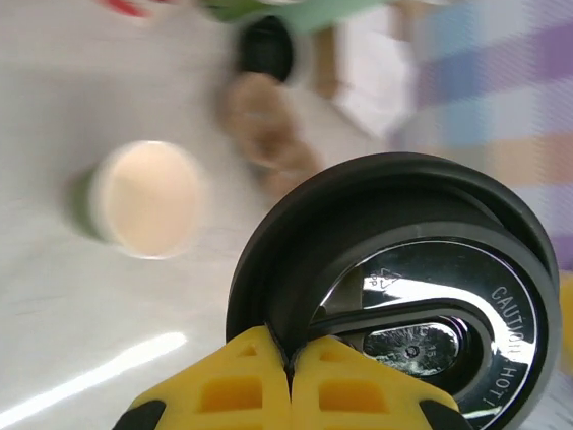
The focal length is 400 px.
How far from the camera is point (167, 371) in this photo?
0.422 metres

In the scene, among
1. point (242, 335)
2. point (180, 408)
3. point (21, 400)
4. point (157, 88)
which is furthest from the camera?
point (157, 88)

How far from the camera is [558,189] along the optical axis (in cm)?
68.4

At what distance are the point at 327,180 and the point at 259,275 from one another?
27 mm

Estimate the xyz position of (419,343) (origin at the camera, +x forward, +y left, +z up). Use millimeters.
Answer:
(96, -32, -31)

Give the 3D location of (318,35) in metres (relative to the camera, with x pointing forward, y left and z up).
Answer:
(0.604, -0.049, 0.276)

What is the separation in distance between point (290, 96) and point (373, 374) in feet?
1.782

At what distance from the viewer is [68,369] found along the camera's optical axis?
352 millimetres

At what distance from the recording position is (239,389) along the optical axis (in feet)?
0.236

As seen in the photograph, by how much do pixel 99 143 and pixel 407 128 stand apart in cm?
64.4

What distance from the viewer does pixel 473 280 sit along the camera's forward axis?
0.291 ft

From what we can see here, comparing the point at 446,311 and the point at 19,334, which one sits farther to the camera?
the point at 19,334

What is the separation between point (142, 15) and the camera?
38.4 cm

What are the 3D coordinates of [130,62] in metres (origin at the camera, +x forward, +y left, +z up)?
(0.399, 0.158, 0.154)

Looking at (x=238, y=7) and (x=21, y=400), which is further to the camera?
(x=238, y=7)

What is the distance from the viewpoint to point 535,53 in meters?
0.665

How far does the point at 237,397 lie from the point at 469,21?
0.832m

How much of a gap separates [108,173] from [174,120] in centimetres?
17.1

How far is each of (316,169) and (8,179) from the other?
348mm

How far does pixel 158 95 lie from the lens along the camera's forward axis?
1.382 feet

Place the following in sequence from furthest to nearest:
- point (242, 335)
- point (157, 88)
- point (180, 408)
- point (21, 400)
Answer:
point (157, 88)
point (21, 400)
point (242, 335)
point (180, 408)

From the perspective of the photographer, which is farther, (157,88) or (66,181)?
(157,88)

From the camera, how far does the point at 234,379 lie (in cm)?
7.2
